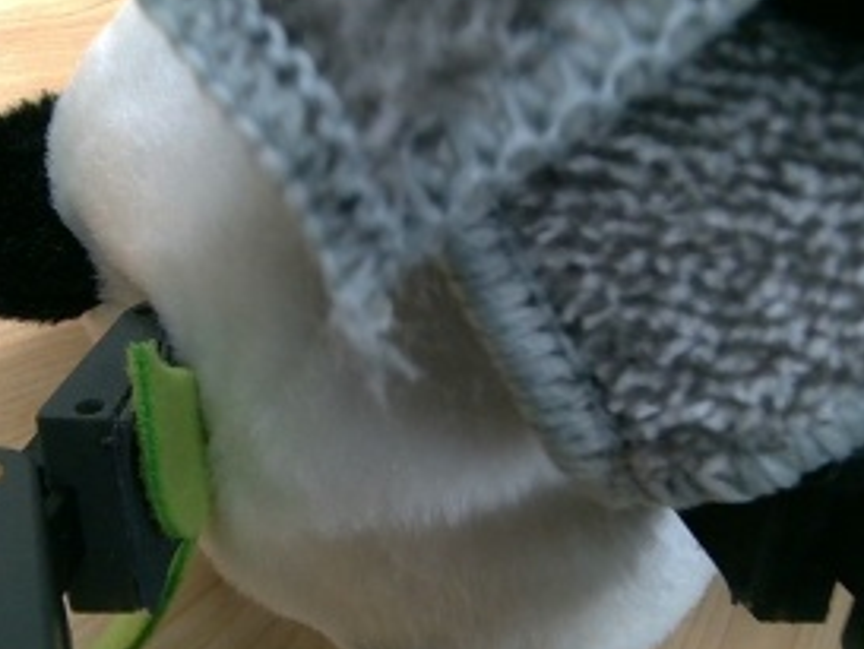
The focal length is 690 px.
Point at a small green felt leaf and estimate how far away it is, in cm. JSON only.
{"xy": [172, 447], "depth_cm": 8.2}
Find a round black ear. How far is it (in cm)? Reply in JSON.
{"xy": [20, 264], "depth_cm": 12.1}
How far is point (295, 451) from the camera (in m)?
0.083
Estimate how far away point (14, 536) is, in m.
0.062
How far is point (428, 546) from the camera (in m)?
0.081
